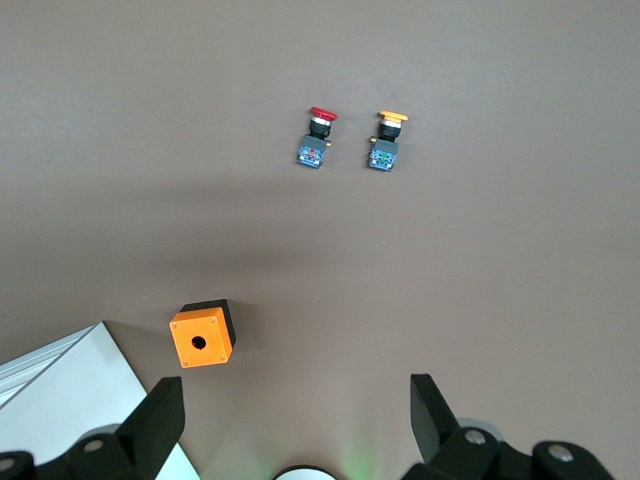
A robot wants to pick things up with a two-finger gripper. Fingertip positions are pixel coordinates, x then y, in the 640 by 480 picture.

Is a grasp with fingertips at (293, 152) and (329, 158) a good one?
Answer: Yes

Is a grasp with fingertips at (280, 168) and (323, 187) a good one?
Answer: No

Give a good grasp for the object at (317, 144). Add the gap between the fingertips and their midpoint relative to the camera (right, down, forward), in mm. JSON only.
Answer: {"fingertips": [[298, 132], [337, 145]], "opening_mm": 57, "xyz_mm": [-6, -144, 543]}

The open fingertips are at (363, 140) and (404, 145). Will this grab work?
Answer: Yes

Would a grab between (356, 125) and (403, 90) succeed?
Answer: No

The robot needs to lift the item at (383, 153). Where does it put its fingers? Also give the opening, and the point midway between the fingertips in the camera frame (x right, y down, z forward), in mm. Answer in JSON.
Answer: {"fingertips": [[366, 137], [403, 145]], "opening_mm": 53, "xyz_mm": [88, -140, 543]}

